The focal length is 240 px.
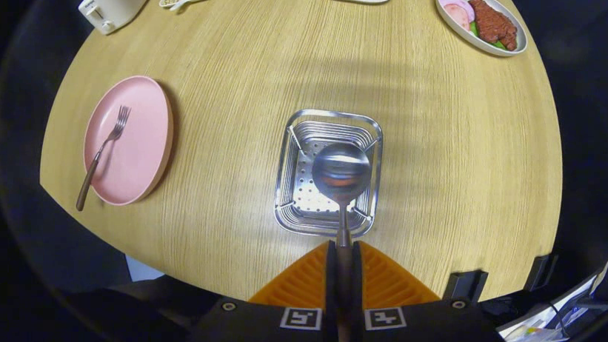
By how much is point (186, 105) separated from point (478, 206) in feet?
1.387

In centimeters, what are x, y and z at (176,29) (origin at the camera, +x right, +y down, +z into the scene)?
(-25.5, -28.5, 33.1)

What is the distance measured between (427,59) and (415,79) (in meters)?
0.049

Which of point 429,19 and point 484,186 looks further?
point 429,19

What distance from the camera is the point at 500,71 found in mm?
261

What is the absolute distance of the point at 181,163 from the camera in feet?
0.973

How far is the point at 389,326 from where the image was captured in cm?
6.1

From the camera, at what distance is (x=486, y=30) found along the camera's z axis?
0.243 meters

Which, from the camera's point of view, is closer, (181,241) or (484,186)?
(484,186)

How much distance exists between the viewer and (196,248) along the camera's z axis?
0.921 ft

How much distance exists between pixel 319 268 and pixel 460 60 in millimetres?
367

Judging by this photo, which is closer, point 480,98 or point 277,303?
point 277,303

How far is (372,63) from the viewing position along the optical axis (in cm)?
28.6

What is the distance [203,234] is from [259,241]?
76mm

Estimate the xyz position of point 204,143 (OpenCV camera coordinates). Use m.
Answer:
(-0.130, -0.038, 0.297)

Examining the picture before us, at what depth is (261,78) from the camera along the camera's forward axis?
30.0 cm

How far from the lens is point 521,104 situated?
252mm
